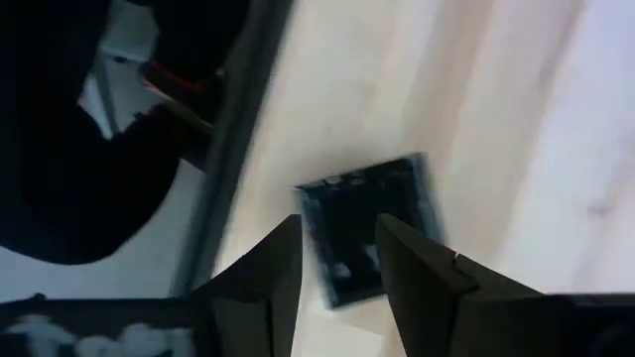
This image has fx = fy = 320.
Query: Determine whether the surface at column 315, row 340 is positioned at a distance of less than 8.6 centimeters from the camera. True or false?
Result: false
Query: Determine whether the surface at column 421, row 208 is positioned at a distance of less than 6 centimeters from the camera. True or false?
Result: false
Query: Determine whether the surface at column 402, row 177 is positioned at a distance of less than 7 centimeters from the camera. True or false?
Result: false
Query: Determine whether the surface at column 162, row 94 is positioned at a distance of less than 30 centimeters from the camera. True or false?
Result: true
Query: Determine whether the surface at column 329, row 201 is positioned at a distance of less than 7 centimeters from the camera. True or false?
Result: false
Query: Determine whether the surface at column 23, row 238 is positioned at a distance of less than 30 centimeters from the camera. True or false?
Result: true
